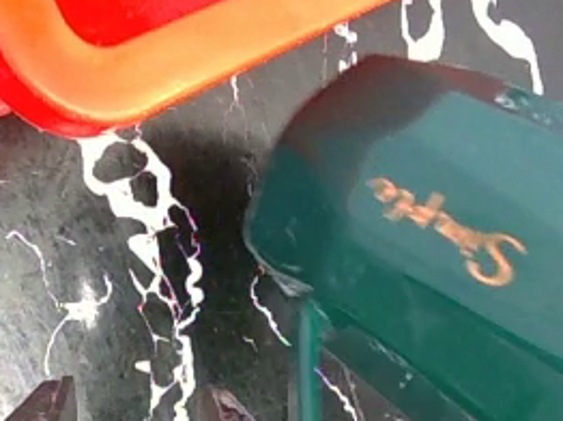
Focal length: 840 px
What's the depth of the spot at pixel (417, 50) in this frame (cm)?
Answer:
30.9 cm.
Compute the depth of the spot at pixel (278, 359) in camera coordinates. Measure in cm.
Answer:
25.9 cm.
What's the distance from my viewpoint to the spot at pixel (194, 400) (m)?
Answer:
0.240 m.
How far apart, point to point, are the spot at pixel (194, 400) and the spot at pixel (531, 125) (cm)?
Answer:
11.8 cm.
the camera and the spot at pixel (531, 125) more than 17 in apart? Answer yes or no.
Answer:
No.
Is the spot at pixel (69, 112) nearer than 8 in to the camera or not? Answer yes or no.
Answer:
Yes.
